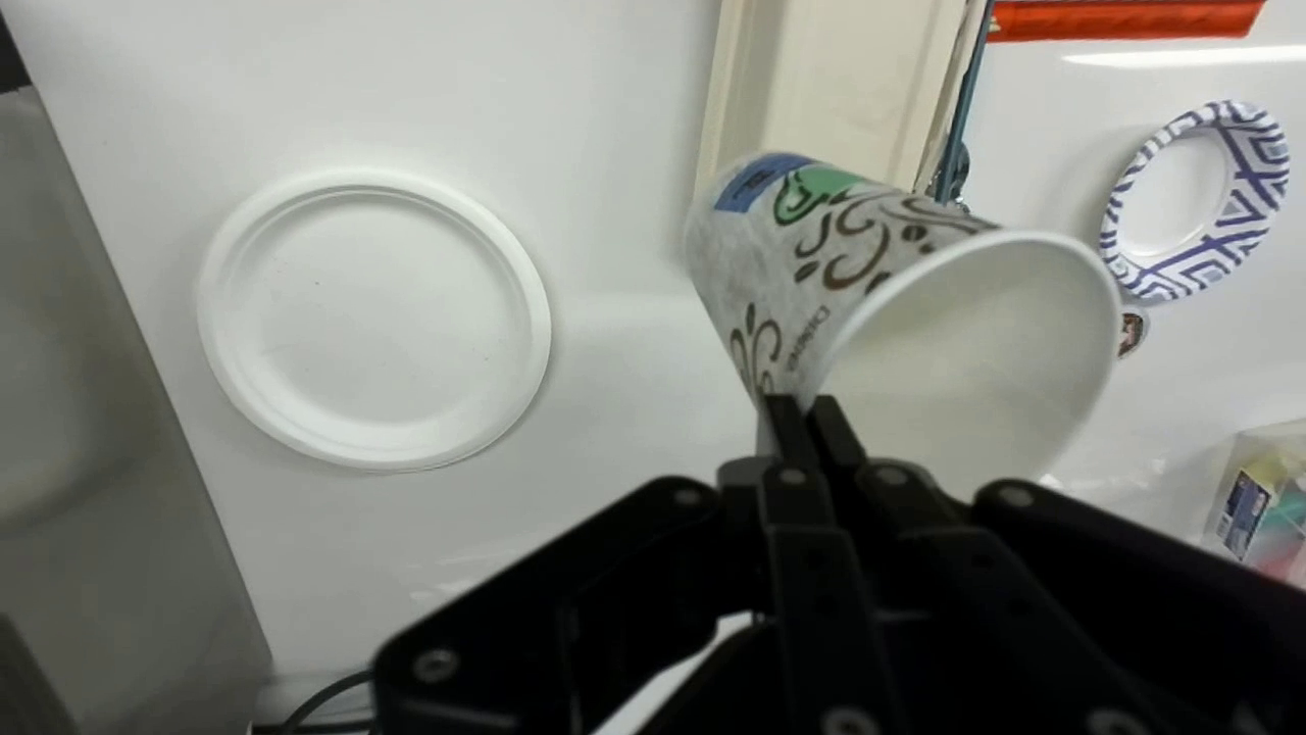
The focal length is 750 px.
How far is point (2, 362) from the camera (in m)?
0.39
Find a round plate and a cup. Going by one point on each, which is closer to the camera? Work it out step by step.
Round plate: at (373, 304), depth ≈ 51.5 cm
Cup: at (922, 363), depth ≈ 22.6 cm
Compare the depths: 22.6 < 51.5
Answer: cup
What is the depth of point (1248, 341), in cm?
66.8
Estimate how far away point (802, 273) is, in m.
0.18
